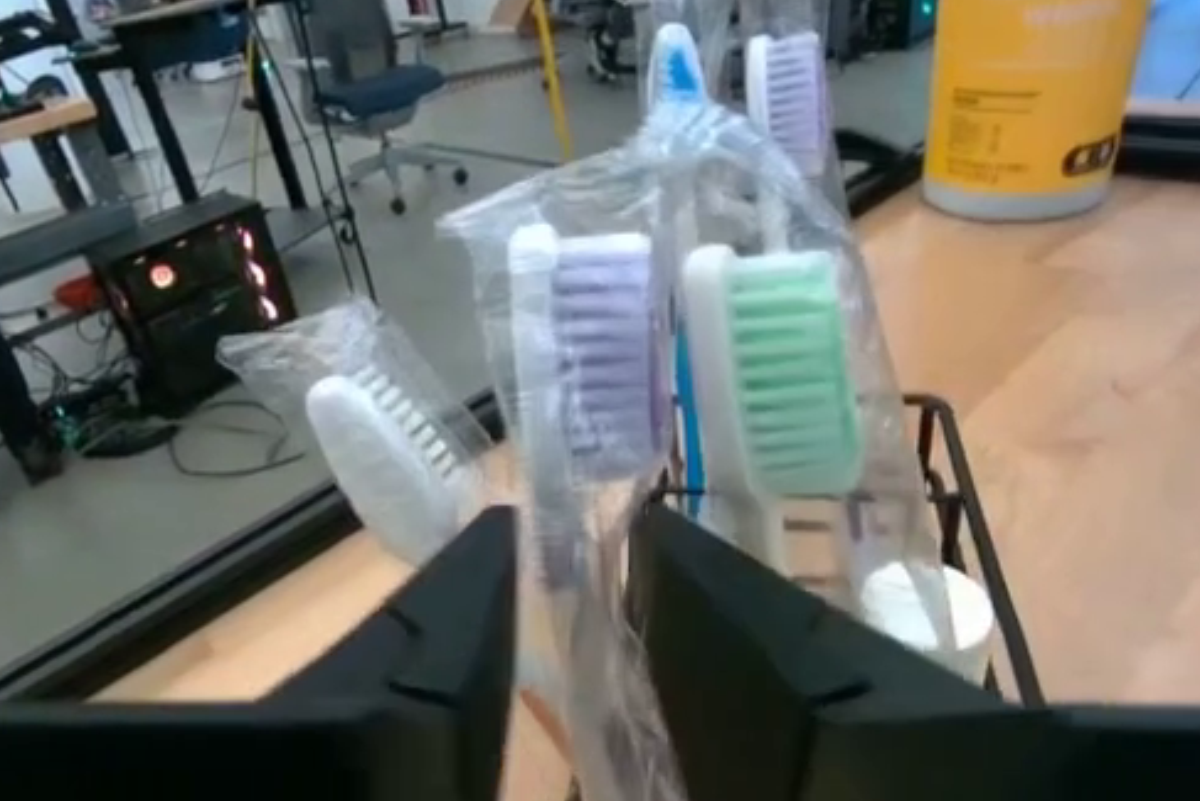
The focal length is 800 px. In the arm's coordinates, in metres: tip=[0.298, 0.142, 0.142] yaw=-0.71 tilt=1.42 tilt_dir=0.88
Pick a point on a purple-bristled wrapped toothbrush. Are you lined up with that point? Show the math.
Purple-bristled wrapped toothbrush: pixel (602, 363)
Where the gripper would land if lowered straight down: (570, 531)
Offset right in the picture ≈ 0.006 m
Offset up in the picture ≈ -0.002 m
Picture right, in the arm's axes = (cos(yaw), sin(yaw)) = (cos(-0.71), sin(-0.71)) = (0.758, -0.652)
Picture up, in the arm's axes = (-sin(yaw), cos(yaw)) = (0.652, 0.758)
Move = offset right · picture right + offset up · picture up = 0.006 · (0.758, -0.652) + (-0.002) · (0.652, 0.758) = (0.003, -0.005) m
Target = tip + move = (0.298, 0.142) + (0.003, -0.005) = (0.301, 0.137) m
Length of the move = √(0.003² + (-0.005)²) = 0.006 m
Lined up (within 0.02 m)? 0.006 < 0.02, so yes
